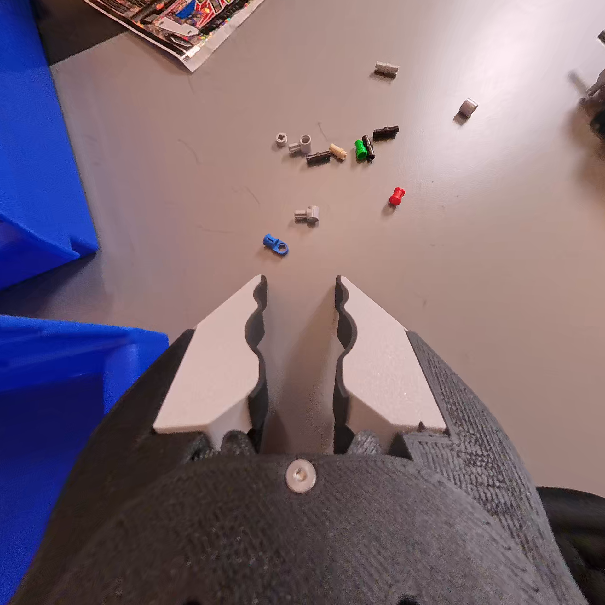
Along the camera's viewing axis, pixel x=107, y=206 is 176 mm out.
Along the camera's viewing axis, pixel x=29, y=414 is 150 mm out.
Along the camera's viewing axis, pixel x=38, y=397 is 151 mm out.
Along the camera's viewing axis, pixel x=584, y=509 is 116 mm out.
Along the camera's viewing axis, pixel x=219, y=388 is 72 mm out.
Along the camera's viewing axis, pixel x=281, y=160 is 174 mm out.
